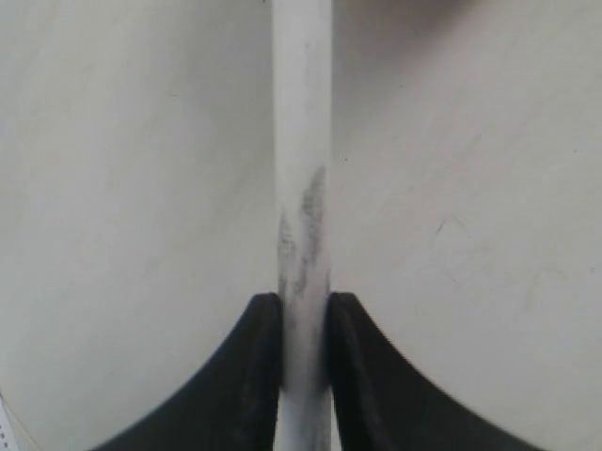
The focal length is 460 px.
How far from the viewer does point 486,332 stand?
236 mm

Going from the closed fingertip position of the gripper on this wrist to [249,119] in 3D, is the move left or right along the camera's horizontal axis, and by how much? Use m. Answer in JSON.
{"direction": "left", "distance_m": 0.030}

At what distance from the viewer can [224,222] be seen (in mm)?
286

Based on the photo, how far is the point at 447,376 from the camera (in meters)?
0.249

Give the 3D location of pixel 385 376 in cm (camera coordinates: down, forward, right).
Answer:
(2.9, 7.8, 1.5)

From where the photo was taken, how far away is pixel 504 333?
0.233 m

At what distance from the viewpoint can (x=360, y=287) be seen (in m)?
0.259

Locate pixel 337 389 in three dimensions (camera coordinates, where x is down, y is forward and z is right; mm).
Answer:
(40, 100, 8)

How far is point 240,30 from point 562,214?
188mm

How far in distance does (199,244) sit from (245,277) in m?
0.037

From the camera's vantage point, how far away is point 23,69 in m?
0.329

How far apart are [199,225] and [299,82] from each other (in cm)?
20.7

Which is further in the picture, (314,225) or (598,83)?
(598,83)

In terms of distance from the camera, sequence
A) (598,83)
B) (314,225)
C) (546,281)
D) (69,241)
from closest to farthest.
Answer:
(314,225)
(598,83)
(546,281)
(69,241)

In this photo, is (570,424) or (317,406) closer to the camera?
(317,406)

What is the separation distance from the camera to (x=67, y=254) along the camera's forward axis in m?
0.347

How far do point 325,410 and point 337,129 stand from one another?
160 mm

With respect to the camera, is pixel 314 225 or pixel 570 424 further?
pixel 570 424

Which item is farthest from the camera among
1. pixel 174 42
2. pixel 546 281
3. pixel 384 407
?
pixel 174 42

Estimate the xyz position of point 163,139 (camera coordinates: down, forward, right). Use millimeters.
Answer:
(-41, 293, -85)

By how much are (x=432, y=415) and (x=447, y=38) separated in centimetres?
19.1

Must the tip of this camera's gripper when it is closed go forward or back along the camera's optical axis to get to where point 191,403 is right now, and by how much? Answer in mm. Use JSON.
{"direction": "back", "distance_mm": 49}

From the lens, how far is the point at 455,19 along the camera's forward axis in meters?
0.214

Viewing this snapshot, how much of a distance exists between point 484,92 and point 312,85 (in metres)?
0.143

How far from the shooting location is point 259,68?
258 mm

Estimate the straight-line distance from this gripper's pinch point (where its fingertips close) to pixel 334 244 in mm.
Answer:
142

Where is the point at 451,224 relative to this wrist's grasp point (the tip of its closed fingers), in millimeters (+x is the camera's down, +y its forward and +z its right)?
(-22, 113, 75)
